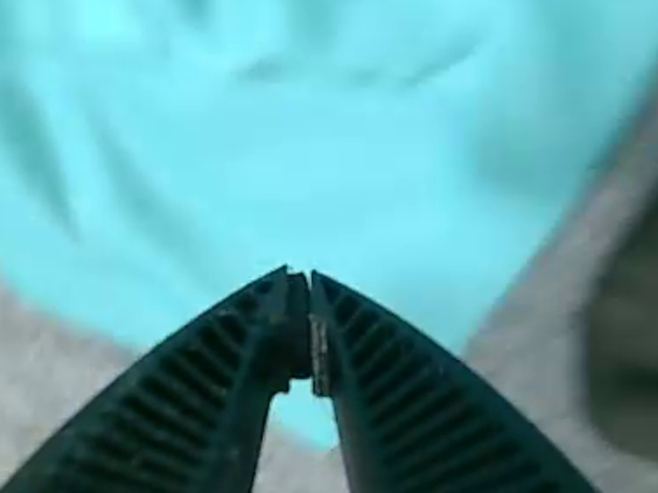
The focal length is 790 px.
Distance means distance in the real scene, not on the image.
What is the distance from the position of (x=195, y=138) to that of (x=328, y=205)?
0.106 feet

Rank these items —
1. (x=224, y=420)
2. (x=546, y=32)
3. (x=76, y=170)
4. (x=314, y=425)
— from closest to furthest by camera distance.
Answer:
(x=224, y=420) → (x=546, y=32) → (x=76, y=170) → (x=314, y=425)

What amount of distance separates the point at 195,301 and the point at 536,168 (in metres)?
0.09

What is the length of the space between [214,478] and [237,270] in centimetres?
10.0

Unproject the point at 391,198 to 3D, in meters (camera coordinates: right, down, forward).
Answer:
(0.014, -0.011, 0.174)

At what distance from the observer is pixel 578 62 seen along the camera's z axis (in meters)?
0.15

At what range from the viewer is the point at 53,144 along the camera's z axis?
0.573 ft

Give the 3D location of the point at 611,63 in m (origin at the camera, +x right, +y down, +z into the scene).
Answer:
(0.056, -0.036, 0.153)

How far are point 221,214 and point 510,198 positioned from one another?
0.212ft

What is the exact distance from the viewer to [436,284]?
0.19 meters

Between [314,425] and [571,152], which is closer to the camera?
[571,152]

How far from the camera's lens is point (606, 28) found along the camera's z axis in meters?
0.15

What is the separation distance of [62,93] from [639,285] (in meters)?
0.13

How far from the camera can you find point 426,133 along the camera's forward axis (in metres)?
0.17

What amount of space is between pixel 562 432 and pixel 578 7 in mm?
114

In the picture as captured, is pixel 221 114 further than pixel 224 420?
Yes

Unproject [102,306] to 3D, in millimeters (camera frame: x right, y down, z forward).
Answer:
(-56, 15, 199)

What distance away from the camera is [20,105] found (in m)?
0.17

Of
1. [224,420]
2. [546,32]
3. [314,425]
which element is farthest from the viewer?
[314,425]

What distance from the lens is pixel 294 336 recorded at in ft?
0.40

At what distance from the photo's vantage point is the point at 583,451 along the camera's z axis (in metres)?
0.21

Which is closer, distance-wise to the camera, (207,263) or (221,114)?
(221,114)

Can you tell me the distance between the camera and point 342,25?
0.15 meters
